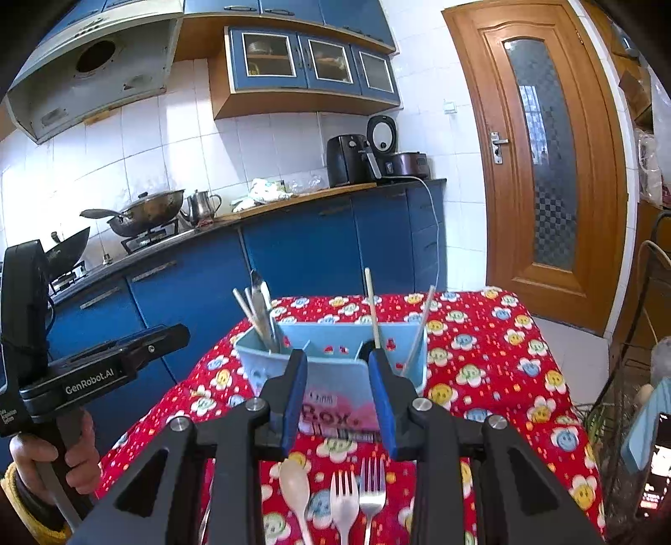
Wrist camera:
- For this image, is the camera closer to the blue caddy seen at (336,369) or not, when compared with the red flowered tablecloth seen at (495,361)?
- Yep
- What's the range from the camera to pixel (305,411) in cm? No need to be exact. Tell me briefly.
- 24 cm or so.
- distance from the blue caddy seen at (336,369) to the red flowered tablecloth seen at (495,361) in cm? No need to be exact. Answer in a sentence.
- They're about 23 cm apart.
